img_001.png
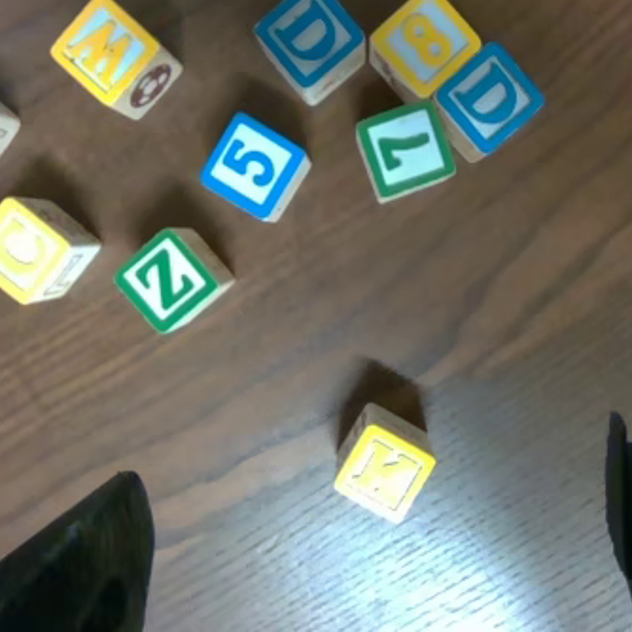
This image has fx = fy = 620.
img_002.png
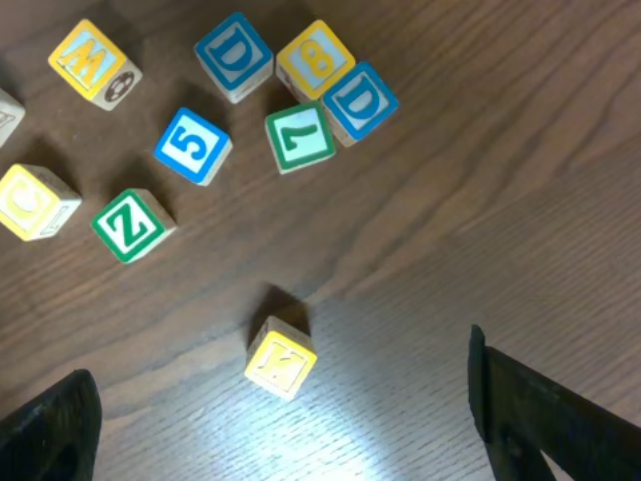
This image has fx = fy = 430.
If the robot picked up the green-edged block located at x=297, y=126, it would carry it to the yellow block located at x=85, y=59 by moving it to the left in the frame.
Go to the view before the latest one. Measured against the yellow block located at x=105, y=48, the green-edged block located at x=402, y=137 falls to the right in the image.
